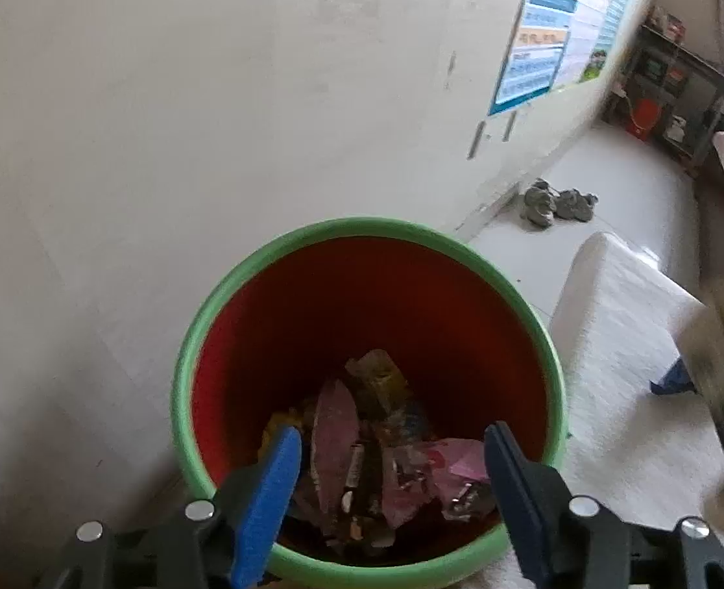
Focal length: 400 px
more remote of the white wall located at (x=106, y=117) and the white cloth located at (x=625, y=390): The white cloth
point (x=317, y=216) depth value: 46.5 cm
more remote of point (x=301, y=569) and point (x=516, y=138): Point (x=516, y=138)
